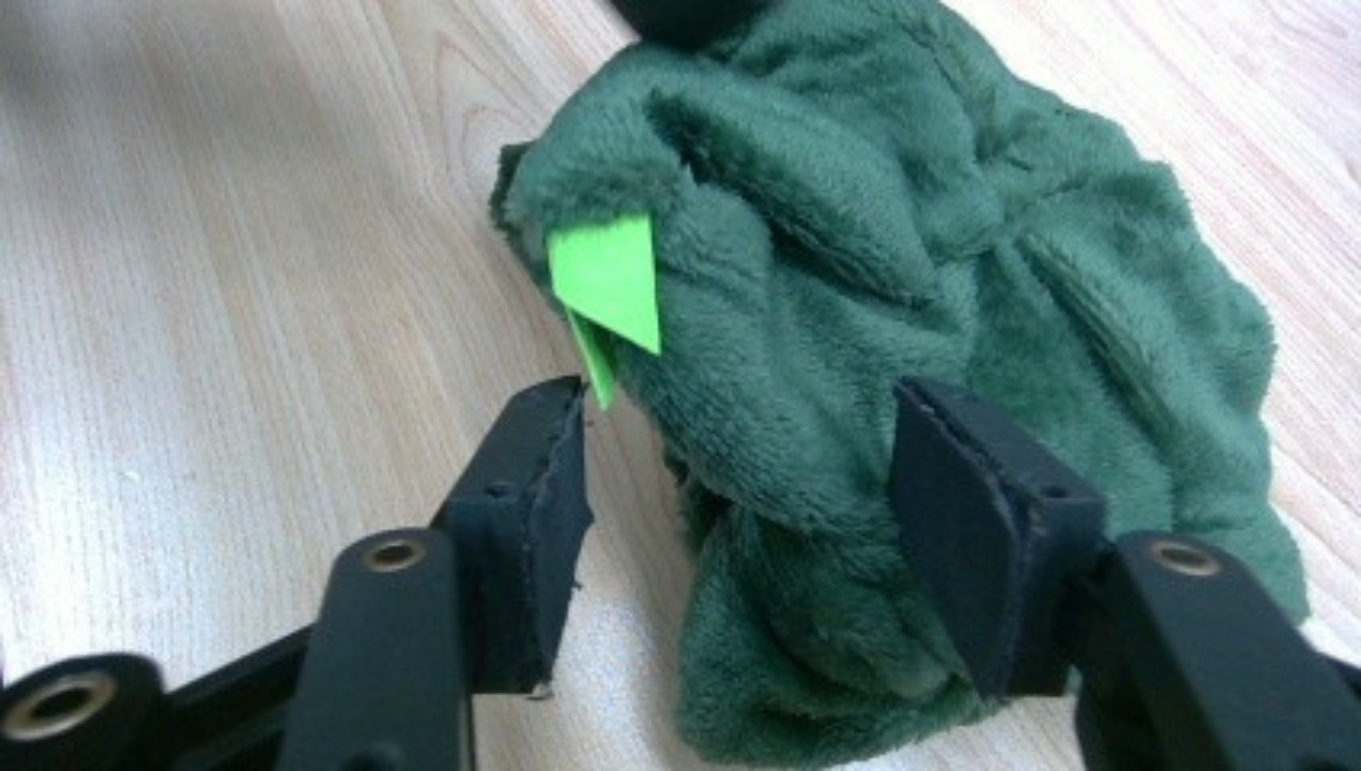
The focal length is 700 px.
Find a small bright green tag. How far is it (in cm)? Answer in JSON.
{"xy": [601, 265], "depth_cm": 9.0}
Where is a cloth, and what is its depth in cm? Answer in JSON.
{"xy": [922, 226], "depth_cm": 12.2}
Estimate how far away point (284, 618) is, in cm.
13.1
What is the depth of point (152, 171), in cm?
17.3
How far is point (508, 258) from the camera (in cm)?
17.2
